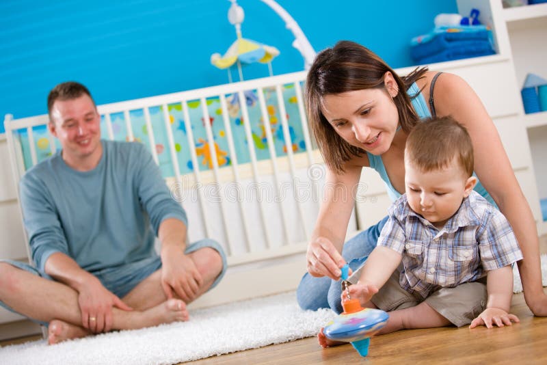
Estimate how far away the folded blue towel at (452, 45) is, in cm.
243.8
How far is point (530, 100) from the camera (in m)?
2.527
